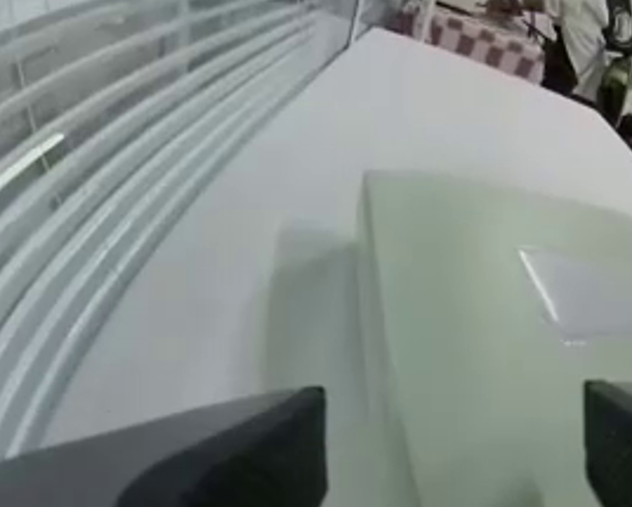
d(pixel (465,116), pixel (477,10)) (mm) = 965
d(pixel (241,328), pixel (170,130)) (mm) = 134
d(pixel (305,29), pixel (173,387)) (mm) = 377
